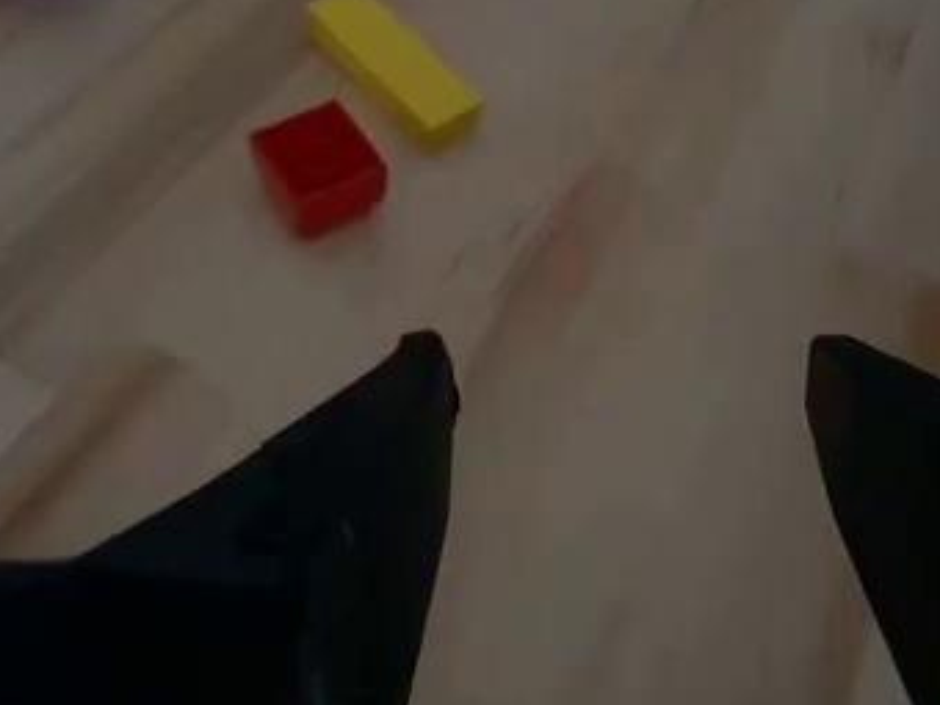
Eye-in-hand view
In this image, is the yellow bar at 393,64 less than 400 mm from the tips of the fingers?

yes

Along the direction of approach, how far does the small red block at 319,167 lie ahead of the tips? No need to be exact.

17 cm

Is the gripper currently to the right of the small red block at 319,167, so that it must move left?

yes

